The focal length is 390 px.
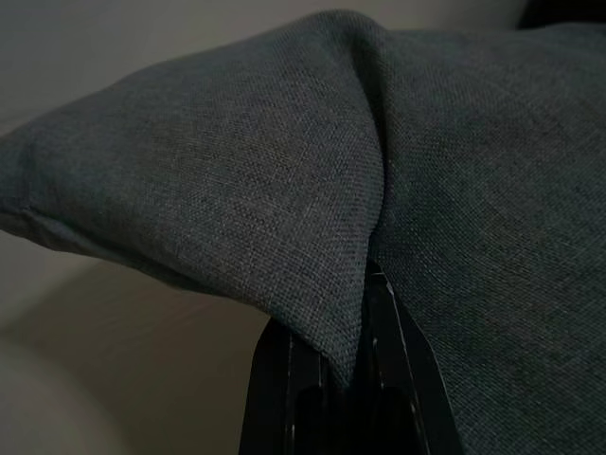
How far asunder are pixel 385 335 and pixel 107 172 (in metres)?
0.085

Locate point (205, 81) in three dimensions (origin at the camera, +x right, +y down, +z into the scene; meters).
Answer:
(-0.030, -0.043, 0.115)

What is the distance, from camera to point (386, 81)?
0.110 metres

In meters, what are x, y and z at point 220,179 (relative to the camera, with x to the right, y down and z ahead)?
(-0.020, -0.011, 0.088)

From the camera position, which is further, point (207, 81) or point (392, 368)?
point (207, 81)

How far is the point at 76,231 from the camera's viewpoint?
0.390ft

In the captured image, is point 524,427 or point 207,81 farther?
point 207,81

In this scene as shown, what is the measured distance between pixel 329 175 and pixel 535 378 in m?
0.060

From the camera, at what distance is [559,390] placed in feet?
0.252

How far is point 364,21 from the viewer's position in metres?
0.117

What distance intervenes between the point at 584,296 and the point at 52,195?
5.70 inches

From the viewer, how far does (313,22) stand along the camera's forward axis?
125mm

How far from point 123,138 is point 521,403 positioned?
120 millimetres

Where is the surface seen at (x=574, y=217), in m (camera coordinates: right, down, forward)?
(0.064, -0.002, 0.092)

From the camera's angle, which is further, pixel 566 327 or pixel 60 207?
pixel 60 207

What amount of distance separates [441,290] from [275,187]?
0.046 metres

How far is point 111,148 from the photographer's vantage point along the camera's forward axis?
0.112 metres

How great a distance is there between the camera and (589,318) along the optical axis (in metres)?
0.081

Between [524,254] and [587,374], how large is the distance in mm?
27

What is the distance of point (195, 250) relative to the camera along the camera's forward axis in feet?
0.265

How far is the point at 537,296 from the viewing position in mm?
84
